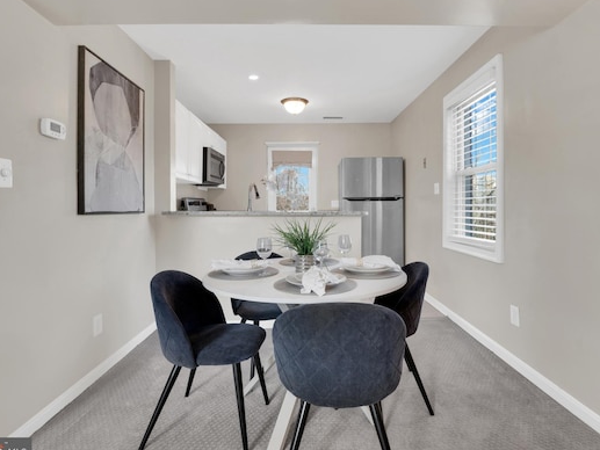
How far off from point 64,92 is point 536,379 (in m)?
3.15

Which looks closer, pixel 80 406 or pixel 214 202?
pixel 80 406

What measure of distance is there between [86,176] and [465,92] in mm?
2865

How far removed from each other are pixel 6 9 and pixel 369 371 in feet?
6.92

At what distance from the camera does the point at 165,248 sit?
3.01 meters

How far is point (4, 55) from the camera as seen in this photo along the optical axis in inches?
60.1

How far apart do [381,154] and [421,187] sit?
1.46m

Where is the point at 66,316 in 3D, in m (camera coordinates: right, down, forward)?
(-1.28, 0.50, 1.97)

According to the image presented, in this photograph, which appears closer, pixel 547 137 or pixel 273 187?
pixel 547 137

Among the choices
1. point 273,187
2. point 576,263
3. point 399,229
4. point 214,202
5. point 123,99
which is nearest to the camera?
point 576,263

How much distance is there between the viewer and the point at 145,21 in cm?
175

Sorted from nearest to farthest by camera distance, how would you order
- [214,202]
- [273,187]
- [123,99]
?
[123,99]
[273,187]
[214,202]

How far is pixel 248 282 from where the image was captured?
1.57 metres

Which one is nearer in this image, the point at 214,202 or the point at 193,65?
the point at 193,65

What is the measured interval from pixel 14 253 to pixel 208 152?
2.61 meters

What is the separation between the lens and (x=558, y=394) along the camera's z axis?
1.76 meters

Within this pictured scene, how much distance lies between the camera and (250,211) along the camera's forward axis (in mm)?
2968

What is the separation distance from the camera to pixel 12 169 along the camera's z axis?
158 cm

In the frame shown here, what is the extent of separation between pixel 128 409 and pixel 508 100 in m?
2.95

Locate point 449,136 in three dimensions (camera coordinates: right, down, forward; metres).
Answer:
(1.45, -0.86, 3.12)

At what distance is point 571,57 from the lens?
5.35ft

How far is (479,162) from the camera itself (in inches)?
105

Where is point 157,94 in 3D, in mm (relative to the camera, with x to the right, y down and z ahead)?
(-1218, -1127, 2958)
